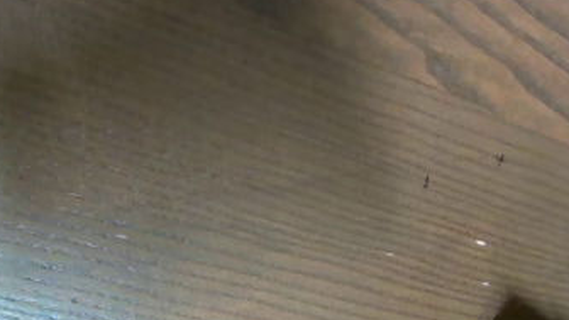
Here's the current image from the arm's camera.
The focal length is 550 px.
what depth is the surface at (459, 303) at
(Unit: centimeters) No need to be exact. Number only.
23
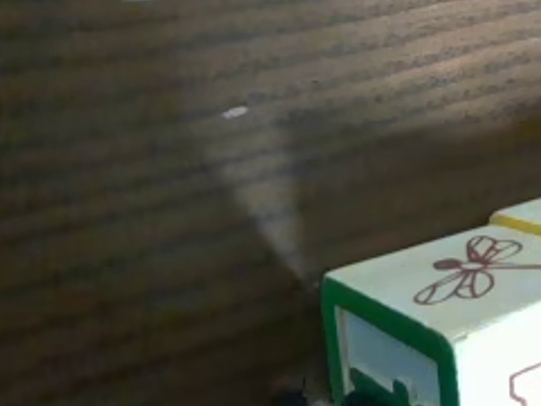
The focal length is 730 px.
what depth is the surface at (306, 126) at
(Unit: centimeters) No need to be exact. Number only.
10
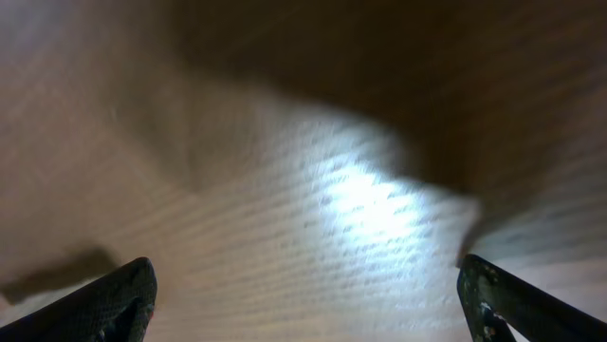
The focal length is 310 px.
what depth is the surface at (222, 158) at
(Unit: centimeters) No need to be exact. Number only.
10
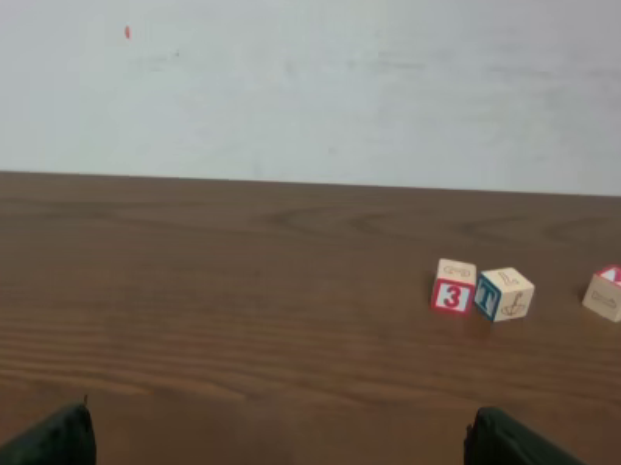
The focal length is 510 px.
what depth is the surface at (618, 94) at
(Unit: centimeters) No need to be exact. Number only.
57
